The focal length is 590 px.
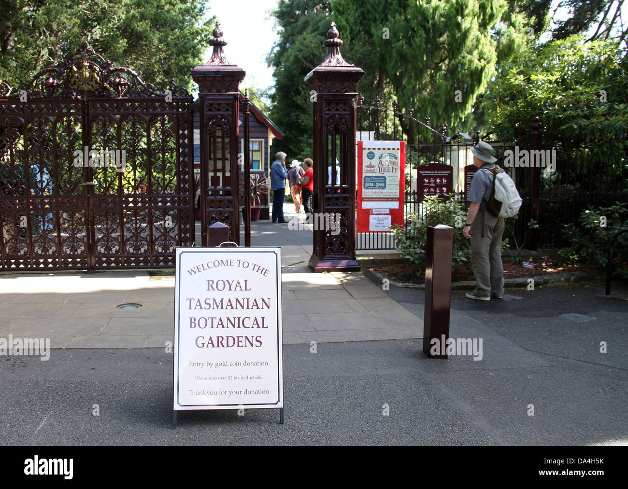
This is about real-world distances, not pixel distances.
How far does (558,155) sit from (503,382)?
6378 millimetres

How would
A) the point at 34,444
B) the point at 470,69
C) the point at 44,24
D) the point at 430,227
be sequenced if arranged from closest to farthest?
the point at 34,444 < the point at 430,227 < the point at 44,24 < the point at 470,69

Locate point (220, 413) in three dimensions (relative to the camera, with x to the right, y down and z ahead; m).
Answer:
(-0.67, 1.20, 4.19)

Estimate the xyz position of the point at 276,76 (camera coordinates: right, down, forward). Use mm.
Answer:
(-2269, -10029, 35188)

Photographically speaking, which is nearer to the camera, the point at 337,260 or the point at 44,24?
the point at 337,260

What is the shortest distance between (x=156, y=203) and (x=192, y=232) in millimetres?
697

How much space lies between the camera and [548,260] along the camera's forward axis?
959 centimetres

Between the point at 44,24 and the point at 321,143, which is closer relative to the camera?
the point at 321,143

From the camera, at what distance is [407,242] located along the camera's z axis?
8750 millimetres

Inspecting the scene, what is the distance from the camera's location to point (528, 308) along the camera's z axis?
7223mm

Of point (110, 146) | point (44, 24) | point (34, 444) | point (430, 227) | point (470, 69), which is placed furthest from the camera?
point (470, 69)

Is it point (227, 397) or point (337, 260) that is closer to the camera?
point (227, 397)

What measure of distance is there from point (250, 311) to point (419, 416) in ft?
4.57

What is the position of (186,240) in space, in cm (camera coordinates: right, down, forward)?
(-193, -7, 890)

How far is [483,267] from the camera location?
293 inches

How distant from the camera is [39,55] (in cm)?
1484

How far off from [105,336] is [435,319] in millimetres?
3242

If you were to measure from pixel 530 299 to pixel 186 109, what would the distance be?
5.56 metres

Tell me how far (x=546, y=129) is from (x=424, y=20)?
1811 cm

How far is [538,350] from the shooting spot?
5.63 meters

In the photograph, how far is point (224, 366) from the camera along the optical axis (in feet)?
13.1

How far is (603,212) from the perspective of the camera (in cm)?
891

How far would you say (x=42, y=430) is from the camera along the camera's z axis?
382 cm
